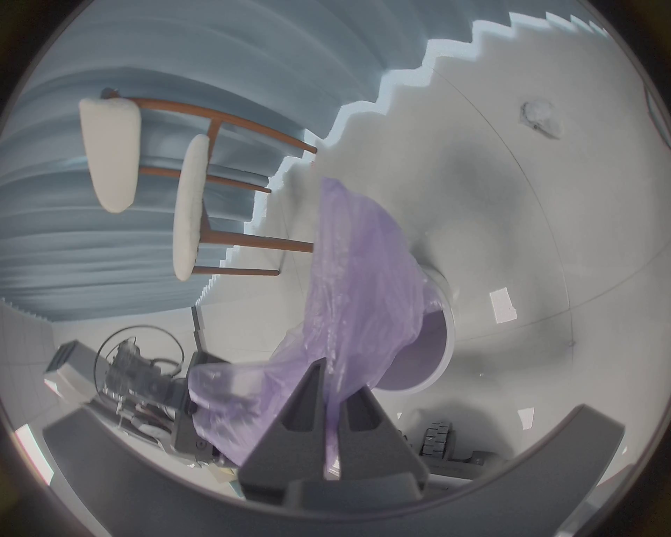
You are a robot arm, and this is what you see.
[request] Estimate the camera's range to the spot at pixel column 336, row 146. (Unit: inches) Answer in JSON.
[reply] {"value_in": 22.9}
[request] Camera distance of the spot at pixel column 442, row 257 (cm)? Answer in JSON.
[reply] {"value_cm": 40.2}
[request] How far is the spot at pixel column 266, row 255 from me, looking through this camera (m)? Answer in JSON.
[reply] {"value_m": 0.903}
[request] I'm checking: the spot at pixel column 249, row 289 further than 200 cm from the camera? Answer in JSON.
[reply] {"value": false}
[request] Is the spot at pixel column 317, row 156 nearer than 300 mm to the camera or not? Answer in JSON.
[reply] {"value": false}
